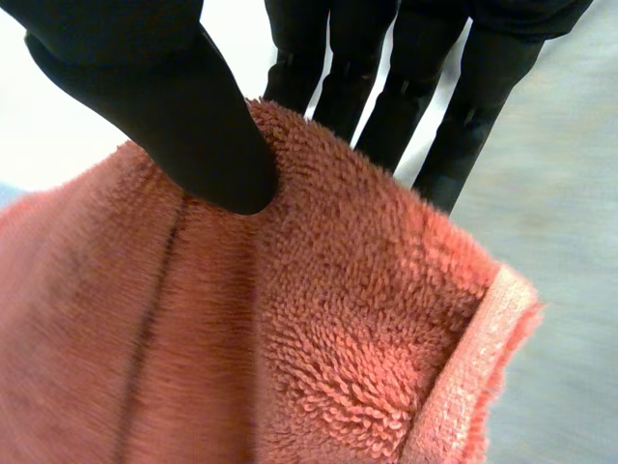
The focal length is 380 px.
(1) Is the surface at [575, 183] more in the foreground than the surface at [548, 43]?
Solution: Yes.
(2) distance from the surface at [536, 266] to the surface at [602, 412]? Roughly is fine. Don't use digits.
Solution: Two hundred thirty-six millimetres.
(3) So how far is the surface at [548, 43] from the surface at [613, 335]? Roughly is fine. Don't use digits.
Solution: Six hundred forty-seven millimetres.
